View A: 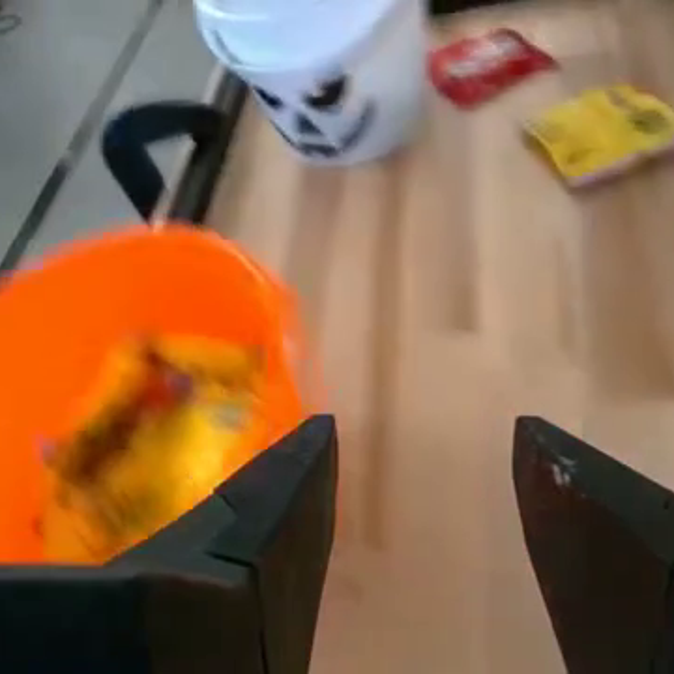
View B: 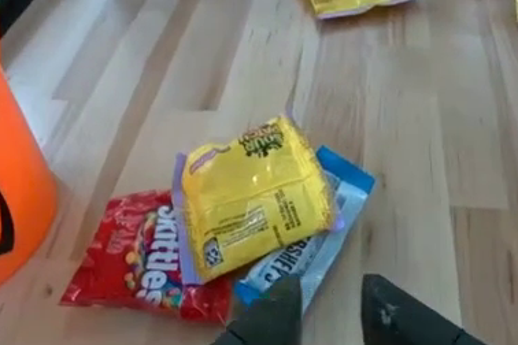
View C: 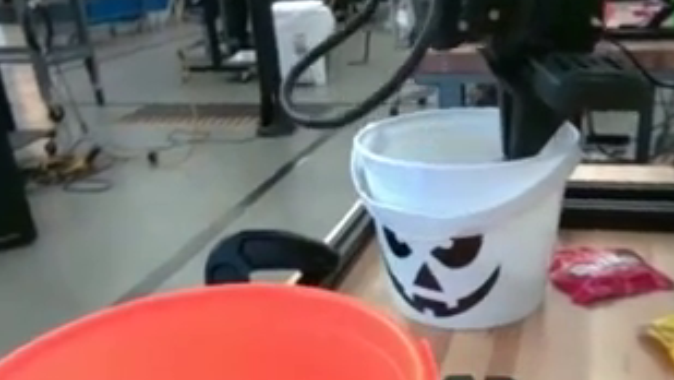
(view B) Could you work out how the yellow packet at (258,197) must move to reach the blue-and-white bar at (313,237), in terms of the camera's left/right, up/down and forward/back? right: 2.5 centimetres / down: 1.8 centimetres / back: 1.1 centimetres
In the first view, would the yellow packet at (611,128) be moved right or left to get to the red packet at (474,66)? left
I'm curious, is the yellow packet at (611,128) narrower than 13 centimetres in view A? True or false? true
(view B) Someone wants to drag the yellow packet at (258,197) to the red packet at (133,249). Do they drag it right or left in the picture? left
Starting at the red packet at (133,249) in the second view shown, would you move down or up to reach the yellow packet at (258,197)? up
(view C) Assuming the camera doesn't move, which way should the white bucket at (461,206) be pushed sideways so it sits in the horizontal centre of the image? left
